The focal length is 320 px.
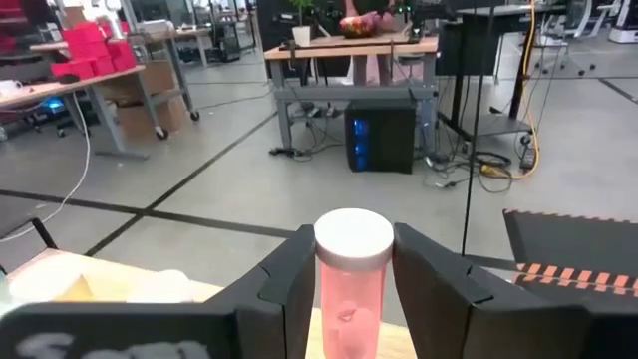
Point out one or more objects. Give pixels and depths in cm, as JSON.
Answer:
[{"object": "white cap", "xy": [351, 244], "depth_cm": 10.4}, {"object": "pink medicine bottle", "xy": [351, 289], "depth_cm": 10.9}]

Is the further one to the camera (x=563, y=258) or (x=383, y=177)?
(x=383, y=177)

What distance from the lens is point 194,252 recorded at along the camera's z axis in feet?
5.845

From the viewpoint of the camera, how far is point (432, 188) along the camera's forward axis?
2.111 metres

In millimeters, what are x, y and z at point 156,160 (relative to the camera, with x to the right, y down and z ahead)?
(-1491, -195, 2912)

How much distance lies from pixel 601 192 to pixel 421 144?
1097 millimetres

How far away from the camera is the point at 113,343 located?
0.036 metres

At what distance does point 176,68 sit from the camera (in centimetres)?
353.3

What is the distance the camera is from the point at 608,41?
4868 mm

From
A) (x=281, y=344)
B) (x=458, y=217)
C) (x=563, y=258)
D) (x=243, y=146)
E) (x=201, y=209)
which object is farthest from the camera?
(x=243, y=146)

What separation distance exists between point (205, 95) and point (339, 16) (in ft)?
9.147

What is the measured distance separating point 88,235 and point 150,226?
38.6 centimetres

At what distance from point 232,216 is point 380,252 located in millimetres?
2045

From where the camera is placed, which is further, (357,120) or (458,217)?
(357,120)

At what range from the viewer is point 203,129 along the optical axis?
350.1 centimetres

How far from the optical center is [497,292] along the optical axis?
2.39 inches

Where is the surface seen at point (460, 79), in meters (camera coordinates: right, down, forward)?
(1.095, -0.802, 2.516)

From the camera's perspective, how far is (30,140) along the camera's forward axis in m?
3.690
